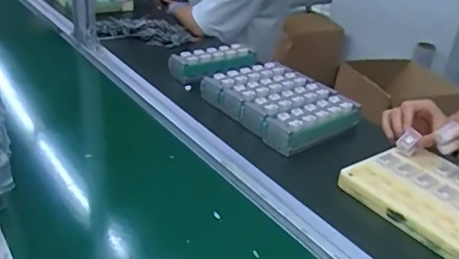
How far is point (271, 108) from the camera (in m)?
0.834
